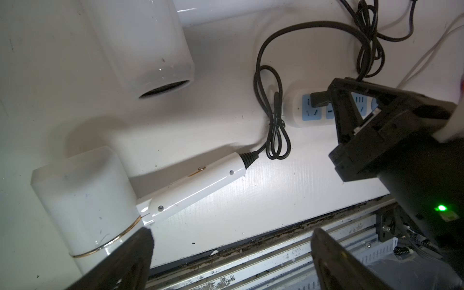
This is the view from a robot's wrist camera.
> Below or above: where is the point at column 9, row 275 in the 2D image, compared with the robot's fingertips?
Below
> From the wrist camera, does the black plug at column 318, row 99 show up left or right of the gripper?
Right
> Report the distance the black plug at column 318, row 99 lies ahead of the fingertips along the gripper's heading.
165 mm
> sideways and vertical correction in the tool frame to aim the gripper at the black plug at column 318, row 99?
Right 123 mm, up 39 mm
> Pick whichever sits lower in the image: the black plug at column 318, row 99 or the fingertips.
The fingertips
